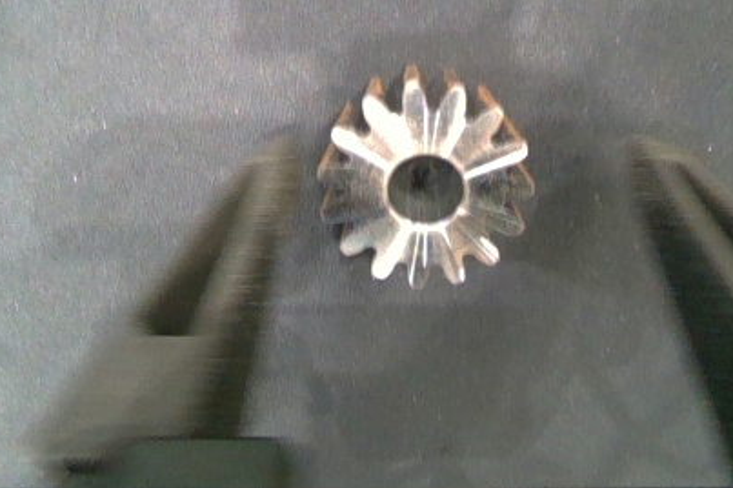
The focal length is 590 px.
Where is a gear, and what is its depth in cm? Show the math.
Position in the image: (424, 177)
Edges: (368, 248), (492, 97)
Span in the image = √((492 − 368)² + (248 − 97)²) = 195 px
Real span ≈ 3.8 cm
Depth = focal length × real span / span in the image = 590 × 3.8 / 195 = 11.5 cm
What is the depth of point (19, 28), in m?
0.129
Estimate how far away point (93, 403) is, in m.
0.068
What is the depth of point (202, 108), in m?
0.134
